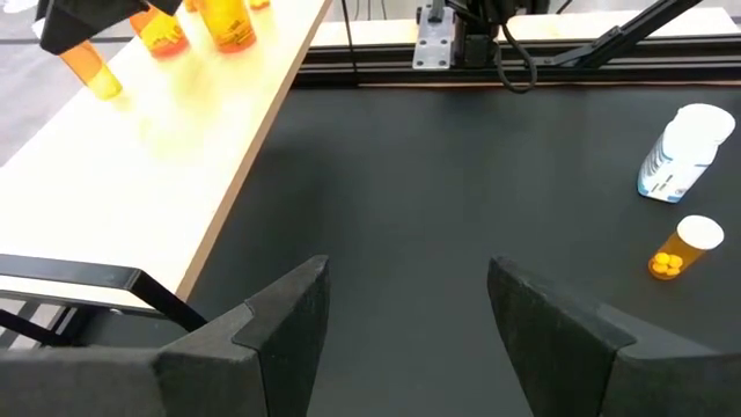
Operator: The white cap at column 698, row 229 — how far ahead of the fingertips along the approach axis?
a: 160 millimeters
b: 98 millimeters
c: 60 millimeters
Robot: a: 160 millimeters
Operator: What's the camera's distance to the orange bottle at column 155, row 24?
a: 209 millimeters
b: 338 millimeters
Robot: b: 338 millimeters
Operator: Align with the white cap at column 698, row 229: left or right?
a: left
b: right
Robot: b: right
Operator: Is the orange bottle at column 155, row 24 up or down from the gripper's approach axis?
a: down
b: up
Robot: b: up
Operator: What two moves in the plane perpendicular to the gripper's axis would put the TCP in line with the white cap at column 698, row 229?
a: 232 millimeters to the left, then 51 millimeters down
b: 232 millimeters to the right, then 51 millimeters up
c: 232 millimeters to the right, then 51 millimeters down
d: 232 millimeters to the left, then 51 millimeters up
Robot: c: 232 millimeters to the right, then 51 millimeters down
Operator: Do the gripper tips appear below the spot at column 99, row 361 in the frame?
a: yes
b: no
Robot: b: no
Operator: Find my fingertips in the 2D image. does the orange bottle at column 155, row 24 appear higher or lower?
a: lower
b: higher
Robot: b: higher
